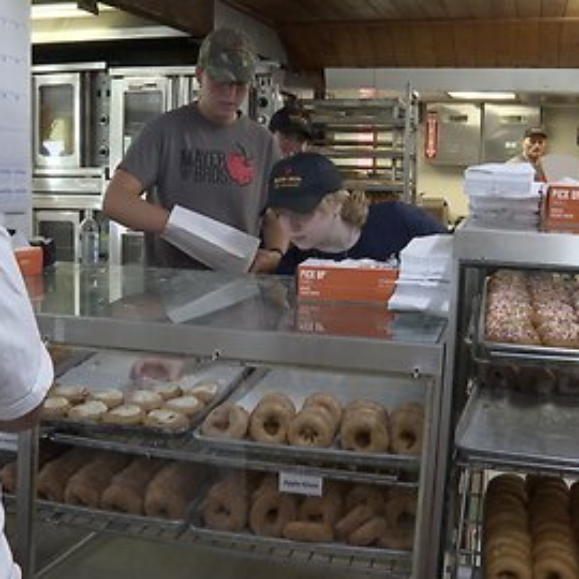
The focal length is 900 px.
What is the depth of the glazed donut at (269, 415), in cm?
173.0
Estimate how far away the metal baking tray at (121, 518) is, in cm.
180.9
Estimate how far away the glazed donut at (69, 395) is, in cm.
189.3
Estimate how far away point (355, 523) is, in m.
1.696
